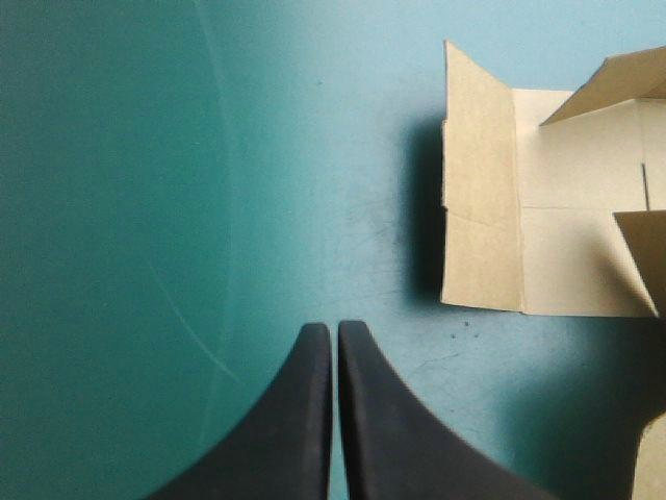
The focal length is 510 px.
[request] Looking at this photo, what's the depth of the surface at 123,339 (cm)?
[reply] Estimated at 35.6 cm.
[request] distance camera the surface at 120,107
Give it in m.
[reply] Somewhere near 0.386 m.
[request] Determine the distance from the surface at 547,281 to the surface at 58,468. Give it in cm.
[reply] Roughly 34.0 cm in a straight line.
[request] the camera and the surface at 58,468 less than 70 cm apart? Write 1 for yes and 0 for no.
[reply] 1
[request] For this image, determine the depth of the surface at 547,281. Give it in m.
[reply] Close to 0.345 m.
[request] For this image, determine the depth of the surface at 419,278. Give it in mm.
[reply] Close to 362 mm.
